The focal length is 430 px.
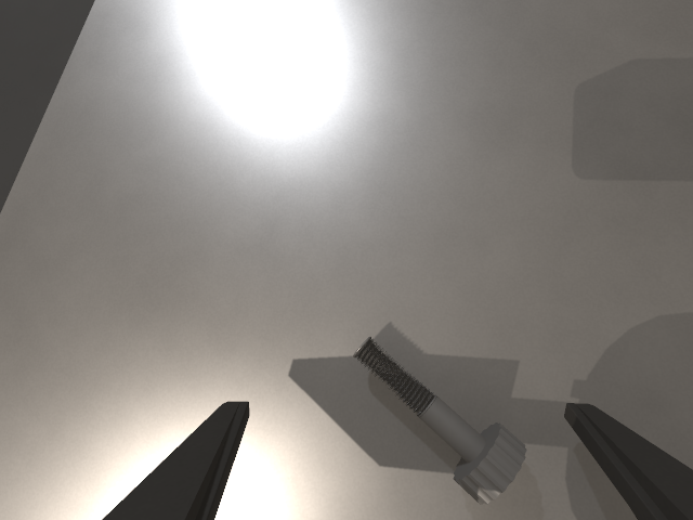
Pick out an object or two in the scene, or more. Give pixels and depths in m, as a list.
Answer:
- bolt (480, 453): 0.109 m

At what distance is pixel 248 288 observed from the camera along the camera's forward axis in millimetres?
140

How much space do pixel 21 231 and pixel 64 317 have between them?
0.128ft

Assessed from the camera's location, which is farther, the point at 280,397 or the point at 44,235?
the point at 44,235

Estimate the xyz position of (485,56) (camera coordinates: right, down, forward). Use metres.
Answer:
(0.048, -0.070, 0.147)

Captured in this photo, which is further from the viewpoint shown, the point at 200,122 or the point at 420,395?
the point at 200,122

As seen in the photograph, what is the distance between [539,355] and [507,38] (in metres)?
0.107

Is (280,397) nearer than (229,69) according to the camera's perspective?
Yes

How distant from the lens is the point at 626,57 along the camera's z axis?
0.459ft

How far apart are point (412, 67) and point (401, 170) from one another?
39 mm

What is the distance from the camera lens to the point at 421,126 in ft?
0.474

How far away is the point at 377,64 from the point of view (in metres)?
0.152

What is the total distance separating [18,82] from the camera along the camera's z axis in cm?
17.2

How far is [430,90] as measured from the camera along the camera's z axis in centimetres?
14.7

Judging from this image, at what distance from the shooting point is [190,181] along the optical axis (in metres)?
0.152

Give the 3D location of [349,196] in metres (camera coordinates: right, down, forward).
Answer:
(0.001, -0.021, 0.143)

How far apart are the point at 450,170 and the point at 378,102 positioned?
0.036 meters

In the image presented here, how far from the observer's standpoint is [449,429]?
111mm
